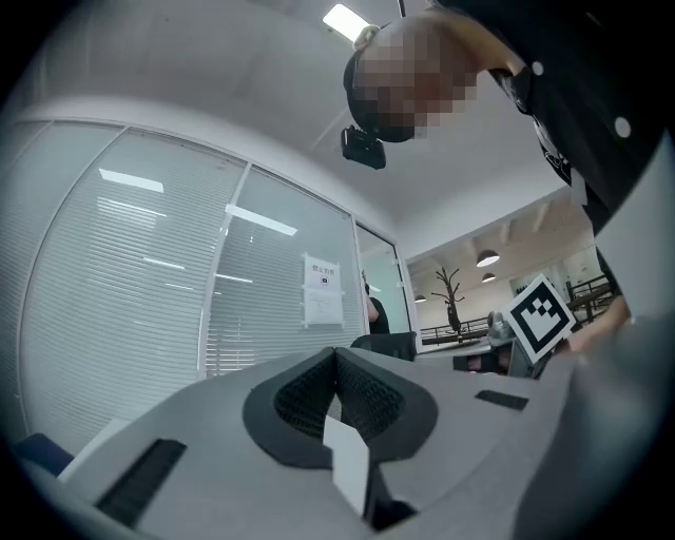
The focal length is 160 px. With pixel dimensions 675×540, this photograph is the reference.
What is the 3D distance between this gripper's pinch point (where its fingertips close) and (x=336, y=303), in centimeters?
99.3

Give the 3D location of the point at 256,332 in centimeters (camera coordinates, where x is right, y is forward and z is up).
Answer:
(-38.0, 70.3, -31.1)

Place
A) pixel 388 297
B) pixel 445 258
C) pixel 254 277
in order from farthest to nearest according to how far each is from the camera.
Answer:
pixel 445 258 → pixel 388 297 → pixel 254 277

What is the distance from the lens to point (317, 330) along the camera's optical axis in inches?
36.32

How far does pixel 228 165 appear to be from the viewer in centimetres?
87.3

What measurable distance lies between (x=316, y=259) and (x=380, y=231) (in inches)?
46.83

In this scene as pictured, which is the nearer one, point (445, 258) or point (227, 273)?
point (227, 273)

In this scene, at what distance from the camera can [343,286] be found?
46.78 inches

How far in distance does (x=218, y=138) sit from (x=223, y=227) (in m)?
0.88

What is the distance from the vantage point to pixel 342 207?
1520mm

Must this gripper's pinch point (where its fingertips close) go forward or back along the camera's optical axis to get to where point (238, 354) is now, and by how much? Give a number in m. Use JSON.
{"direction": "forward", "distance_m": 0.503}

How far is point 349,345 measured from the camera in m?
1.03

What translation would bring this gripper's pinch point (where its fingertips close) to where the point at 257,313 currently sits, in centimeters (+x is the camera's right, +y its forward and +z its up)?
(-39.4, 63.0, -17.1)

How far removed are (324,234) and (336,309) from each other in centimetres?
59.2

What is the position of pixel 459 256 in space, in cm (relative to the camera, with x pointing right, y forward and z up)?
(303.2, 327.2, 30.6)

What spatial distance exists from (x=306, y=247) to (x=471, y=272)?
4.49 m

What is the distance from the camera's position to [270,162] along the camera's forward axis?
1.15 metres

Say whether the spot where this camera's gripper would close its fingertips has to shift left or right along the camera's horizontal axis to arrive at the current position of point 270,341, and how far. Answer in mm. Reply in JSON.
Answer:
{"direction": "left", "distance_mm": 331}

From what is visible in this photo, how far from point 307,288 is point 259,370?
91.7 cm

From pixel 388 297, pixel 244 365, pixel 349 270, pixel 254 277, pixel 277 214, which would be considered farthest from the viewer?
pixel 388 297

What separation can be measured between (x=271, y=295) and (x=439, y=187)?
2605 mm

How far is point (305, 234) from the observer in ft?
3.67

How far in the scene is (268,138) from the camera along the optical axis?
4.078ft

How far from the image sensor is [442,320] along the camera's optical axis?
12.536 ft

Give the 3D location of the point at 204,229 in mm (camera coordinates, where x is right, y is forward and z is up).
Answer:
(-678, 677, 209)

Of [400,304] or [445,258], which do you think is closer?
[400,304]

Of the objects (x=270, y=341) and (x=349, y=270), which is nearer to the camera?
(x=270, y=341)
